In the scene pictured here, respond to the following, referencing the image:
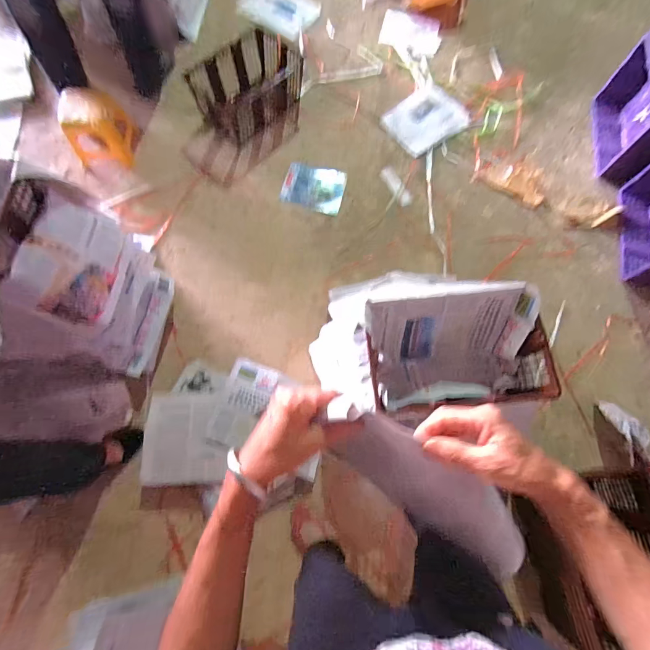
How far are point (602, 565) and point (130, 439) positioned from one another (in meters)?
1.272

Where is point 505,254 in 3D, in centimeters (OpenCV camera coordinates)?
(70.7, -27.7, 139.3)

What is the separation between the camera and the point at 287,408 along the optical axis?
330 millimetres

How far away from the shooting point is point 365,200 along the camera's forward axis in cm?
152.6

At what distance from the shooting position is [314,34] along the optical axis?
5.918 feet

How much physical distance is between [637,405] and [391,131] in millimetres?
1448

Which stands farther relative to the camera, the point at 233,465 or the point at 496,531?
the point at 496,531

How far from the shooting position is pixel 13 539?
1068 millimetres

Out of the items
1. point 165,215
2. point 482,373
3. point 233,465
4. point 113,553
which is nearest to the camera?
point 233,465

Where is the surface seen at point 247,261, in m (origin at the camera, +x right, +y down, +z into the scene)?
(-0.305, -0.251, 1.399)

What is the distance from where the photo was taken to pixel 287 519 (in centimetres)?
113.1

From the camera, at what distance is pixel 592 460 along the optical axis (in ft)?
3.942

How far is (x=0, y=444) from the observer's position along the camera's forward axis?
103.6cm

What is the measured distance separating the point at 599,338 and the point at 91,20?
2.556 m

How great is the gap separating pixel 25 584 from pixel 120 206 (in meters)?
1.302

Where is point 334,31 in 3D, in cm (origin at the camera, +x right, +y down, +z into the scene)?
(4.8, -148.2, 179.9)

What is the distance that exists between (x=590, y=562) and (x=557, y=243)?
4.879 feet

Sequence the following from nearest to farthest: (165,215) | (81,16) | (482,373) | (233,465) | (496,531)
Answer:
(233,465)
(496,531)
(482,373)
(165,215)
(81,16)

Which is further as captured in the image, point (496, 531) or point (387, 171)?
point (387, 171)

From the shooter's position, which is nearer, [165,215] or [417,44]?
[165,215]

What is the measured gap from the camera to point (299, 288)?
55.08 inches

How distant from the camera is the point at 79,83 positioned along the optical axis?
1460 millimetres

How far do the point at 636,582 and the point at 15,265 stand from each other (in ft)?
3.779
